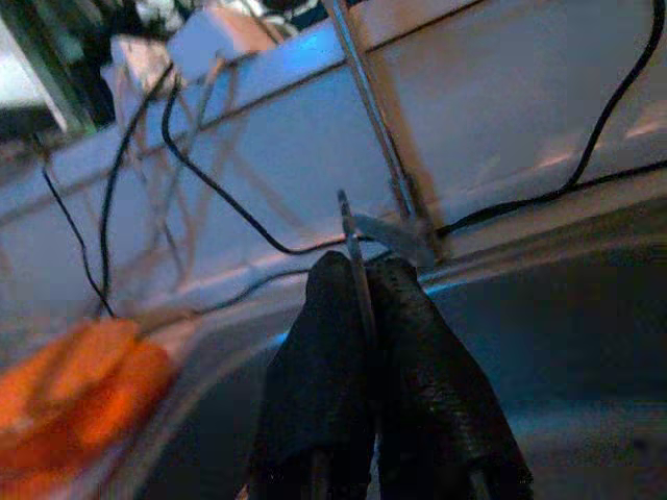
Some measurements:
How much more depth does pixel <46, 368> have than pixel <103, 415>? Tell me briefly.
Around 73 millimeters deeper.
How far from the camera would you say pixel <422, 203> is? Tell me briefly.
373 millimeters, roughly.
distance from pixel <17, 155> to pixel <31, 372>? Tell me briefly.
Roughly 226 millimeters in a straight line.
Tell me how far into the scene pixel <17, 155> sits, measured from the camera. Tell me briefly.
Looks like 438 millimeters.
